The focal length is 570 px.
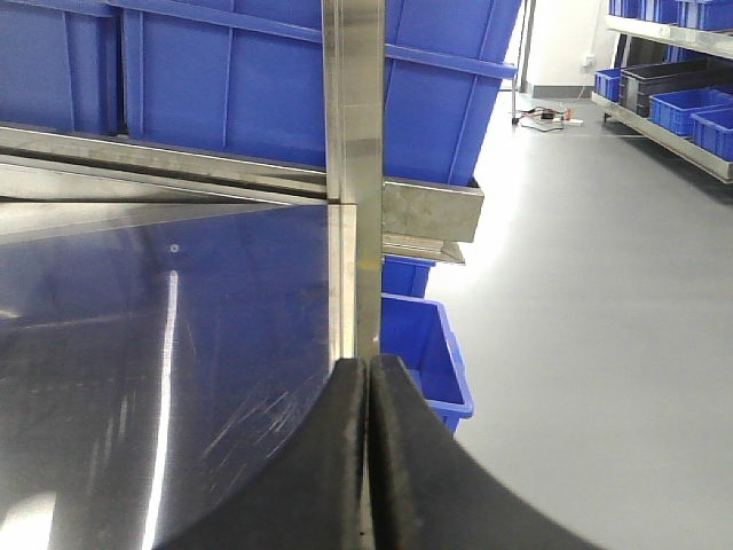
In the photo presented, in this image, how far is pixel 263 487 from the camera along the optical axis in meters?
0.07

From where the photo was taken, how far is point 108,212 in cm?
61.8

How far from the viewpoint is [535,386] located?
5.093 feet

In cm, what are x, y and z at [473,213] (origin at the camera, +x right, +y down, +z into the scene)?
(13.7, -5.3, 71.1)

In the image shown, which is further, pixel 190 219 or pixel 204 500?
pixel 190 219

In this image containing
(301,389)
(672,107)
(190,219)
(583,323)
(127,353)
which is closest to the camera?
(301,389)

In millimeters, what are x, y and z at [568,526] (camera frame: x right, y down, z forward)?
(417, 552, 1168)

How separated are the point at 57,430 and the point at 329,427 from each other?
0.29 metres

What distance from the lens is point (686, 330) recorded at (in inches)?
71.00

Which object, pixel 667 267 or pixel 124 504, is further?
pixel 667 267

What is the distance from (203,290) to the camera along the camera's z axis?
0.47 m

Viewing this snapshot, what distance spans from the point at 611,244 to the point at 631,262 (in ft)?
0.55

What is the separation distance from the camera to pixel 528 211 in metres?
2.70

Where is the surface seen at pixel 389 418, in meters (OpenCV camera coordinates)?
(0.004, 0.026, 0.091)

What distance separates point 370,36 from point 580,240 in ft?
6.79

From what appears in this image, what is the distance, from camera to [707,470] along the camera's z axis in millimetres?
1281

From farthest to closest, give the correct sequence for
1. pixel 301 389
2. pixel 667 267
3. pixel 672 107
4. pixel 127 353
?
pixel 672 107 → pixel 667 267 → pixel 127 353 → pixel 301 389

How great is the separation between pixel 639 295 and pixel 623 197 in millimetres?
1015

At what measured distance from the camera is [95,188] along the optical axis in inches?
25.54

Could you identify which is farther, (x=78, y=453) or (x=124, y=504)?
(x=78, y=453)

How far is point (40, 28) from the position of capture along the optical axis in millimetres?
648

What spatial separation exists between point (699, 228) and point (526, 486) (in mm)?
1801

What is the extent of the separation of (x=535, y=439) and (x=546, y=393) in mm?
185
